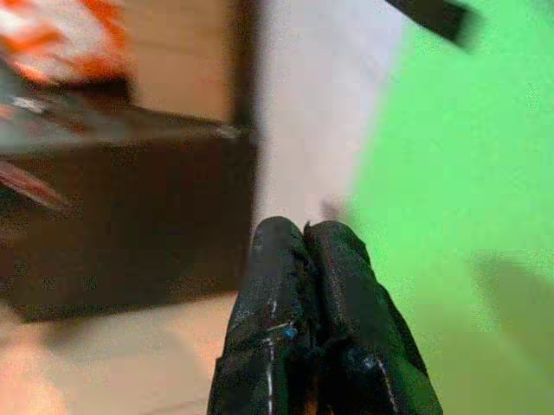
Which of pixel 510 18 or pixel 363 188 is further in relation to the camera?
pixel 363 188

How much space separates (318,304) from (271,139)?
54.4 cm

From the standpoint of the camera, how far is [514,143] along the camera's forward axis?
160 millimetres

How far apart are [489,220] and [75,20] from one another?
689mm

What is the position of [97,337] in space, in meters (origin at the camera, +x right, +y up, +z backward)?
(-0.430, -0.321, -0.826)

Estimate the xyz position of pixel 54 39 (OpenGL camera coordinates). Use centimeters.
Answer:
(-38.6, 28.7, -60.1)

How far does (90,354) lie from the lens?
2.641ft

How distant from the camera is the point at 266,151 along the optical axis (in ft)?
2.023

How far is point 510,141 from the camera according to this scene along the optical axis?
0.162 m

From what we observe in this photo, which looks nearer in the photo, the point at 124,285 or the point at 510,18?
the point at 510,18

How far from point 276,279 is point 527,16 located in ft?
0.545

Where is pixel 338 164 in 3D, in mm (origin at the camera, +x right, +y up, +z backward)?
(63, 40, -358)

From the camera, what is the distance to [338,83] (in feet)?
1.115

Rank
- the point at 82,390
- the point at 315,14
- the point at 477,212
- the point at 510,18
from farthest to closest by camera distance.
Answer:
the point at 82,390
the point at 315,14
the point at 477,212
the point at 510,18

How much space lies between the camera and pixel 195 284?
816mm

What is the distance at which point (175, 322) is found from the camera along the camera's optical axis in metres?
0.843

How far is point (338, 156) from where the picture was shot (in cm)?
35.4

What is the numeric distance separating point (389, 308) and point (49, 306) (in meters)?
0.926

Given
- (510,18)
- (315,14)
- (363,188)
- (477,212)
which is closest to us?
(510,18)

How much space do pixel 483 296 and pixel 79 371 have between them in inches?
34.91

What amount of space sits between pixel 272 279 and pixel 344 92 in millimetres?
297

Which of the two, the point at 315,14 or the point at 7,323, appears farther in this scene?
the point at 7,323

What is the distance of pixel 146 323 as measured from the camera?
2.763ft
